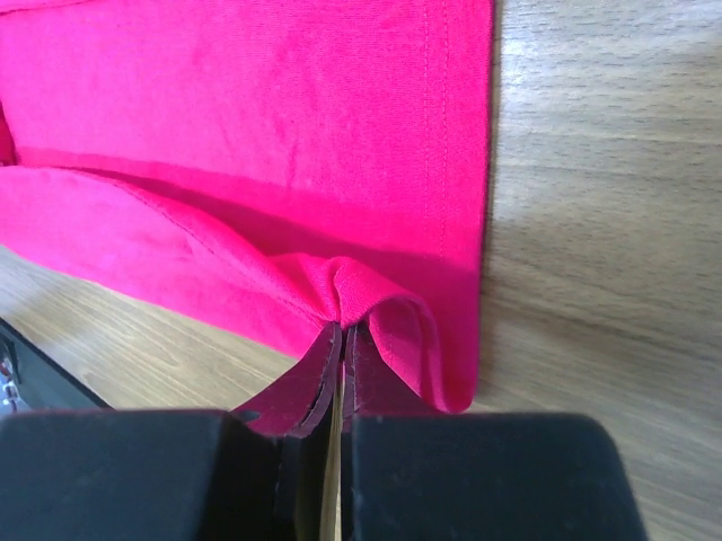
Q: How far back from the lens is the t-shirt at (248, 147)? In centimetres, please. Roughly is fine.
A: around 20 centimetres
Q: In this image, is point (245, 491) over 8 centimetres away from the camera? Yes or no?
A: no
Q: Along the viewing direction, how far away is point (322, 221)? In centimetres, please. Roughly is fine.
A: around 19 centimetres
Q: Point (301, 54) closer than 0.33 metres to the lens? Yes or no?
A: yes
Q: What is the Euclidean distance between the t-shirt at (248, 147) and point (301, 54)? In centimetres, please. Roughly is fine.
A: around 5 centimetres
